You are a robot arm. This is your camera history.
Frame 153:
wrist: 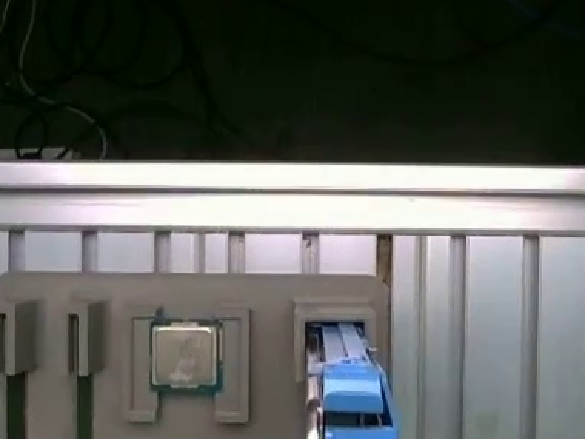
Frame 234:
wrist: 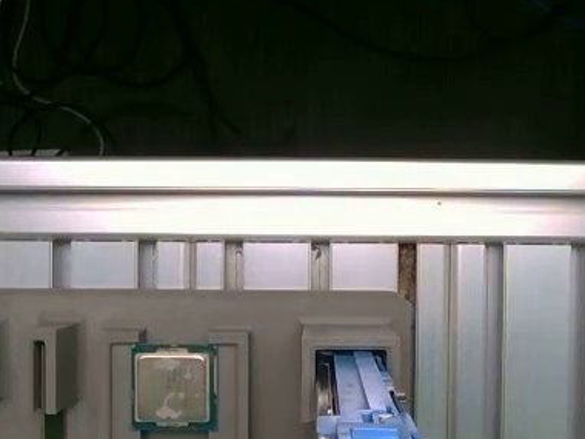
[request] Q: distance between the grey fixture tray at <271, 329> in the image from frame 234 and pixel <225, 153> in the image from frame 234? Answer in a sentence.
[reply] In the real scene, the grey fixture tray at <271, 329> in the image from frame 234 and pixel <225, 153> in the image from frame 234 are separated by 882 millimetres, point to point.
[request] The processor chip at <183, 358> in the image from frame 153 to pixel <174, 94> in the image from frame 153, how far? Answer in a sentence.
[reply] The 3D distance between the processor chip at <183, 358> in the image from frame 153 and pixel <174, 94> in the image from frame 153 comes to 940 millimetres.
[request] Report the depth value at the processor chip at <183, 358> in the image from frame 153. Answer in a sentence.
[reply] The depth of the processor chip at <183, 358> in the image from frame 153 is 309 millimetres.
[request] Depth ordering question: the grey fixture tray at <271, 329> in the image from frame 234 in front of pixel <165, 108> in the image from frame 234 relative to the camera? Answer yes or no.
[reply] Yes.
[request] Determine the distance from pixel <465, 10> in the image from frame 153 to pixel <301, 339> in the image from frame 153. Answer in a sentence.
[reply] The segment joining pixel <465, 10> in the image from frame 153 and pixel <301, 339> in the image from frame 153 has a length of 1030 millimetres.
